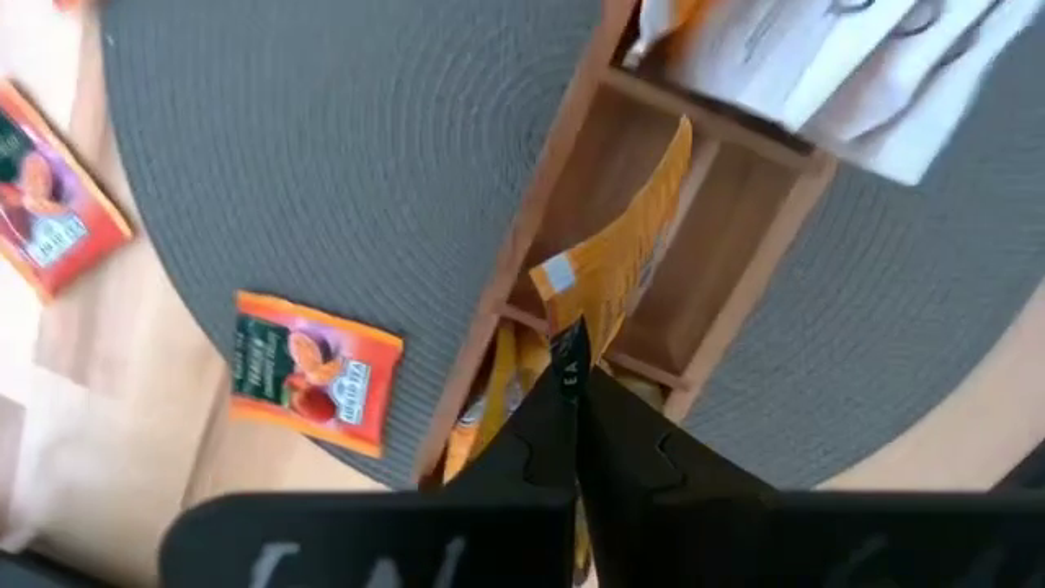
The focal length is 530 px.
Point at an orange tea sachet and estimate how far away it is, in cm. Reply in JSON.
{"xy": [314, 365], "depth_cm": 23.9}
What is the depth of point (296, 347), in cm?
23.8
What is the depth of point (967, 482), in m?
0.231
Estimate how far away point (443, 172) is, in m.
0.211
